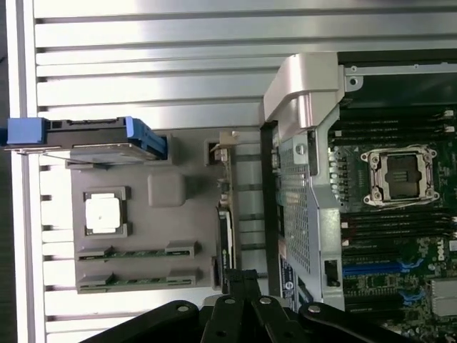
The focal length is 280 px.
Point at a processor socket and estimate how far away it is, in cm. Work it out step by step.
Location: (400, 171)
Opposite edges: (370, 178), (432, 174)
Size in pixels = √((432 - 370)² + (178 - 174)²) = 62 px
Real size ≈ 8.3 cm
Depth = focal length · real size / size in pixels = 280 · 8.3 / 62 = 37.5 cm
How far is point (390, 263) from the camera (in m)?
0.36
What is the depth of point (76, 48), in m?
0.38
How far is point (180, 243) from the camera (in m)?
0.36
